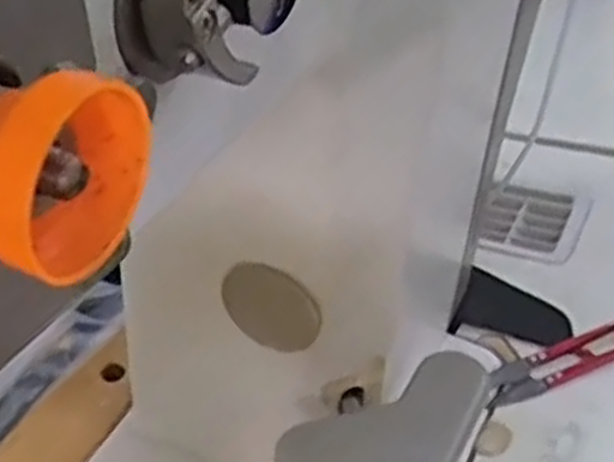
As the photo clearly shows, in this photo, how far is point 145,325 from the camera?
45.6cm

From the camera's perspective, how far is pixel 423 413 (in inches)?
16.69

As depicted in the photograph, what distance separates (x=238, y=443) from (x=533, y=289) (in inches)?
9.29

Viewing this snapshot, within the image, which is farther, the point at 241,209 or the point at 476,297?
the point at 476,297

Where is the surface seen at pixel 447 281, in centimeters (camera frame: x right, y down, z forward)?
(8.5, 3.0, 56.8)

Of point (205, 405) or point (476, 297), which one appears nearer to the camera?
point (205, 405)

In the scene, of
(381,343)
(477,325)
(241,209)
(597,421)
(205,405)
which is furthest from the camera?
(477,325)

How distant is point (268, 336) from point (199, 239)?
53 mm

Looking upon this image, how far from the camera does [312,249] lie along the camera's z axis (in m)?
0.373

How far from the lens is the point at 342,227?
36.2 cm

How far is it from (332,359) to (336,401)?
31mm

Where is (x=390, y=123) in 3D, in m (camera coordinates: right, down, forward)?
(0.031, -0.040, 0.350)

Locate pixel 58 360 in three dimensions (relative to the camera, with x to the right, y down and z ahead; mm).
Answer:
(-144, 75, 536)

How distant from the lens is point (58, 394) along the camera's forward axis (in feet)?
1.718

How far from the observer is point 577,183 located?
0.677 metres

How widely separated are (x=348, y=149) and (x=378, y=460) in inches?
5.61

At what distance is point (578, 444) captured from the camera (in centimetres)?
50.9

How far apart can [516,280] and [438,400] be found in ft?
0.699

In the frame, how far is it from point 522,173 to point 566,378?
19.8 centimetres

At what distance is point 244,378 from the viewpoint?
441 mm

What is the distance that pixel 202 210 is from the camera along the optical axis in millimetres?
390

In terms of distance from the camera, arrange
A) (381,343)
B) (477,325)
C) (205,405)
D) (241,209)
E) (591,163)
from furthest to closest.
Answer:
(591,163), (477,325), (205,405), (381,343), (241,209)

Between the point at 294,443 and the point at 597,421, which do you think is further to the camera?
the point at 597,421
